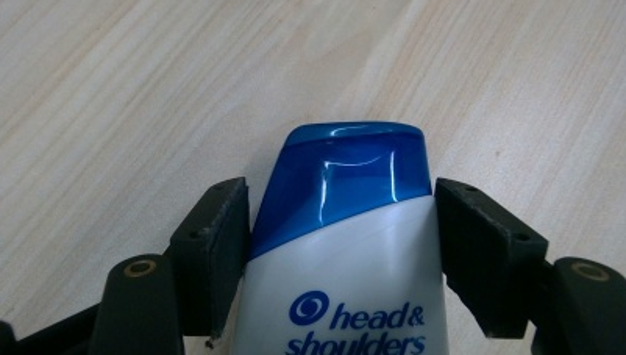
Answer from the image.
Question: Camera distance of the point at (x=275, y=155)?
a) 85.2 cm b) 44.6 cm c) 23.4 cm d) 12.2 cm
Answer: d

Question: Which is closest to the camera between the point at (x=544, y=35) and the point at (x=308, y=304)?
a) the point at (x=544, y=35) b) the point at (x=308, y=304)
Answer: b

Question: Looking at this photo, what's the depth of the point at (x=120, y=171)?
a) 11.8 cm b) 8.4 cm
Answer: a

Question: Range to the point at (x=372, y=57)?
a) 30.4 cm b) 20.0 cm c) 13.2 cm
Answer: c

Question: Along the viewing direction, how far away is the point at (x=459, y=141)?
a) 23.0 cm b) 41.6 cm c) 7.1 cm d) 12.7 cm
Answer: d

